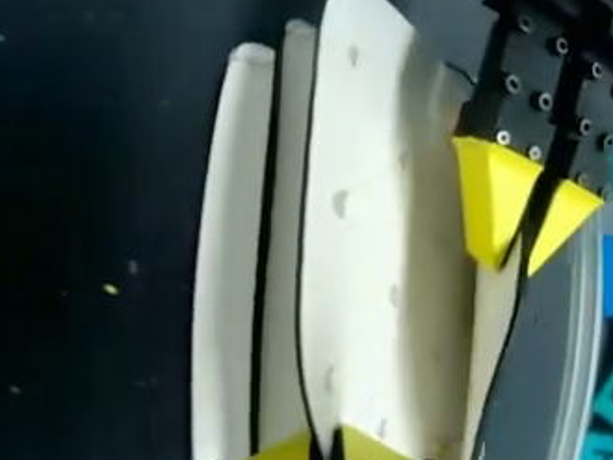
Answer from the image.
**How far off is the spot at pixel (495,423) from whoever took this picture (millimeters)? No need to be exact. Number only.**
277

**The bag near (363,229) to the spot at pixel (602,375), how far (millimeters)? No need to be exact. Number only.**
935

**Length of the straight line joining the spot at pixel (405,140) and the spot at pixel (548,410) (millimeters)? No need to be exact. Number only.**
451

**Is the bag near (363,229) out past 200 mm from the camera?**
no

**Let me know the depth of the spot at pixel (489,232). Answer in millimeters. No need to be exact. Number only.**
113

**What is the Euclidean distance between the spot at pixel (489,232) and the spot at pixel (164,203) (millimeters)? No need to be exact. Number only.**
106

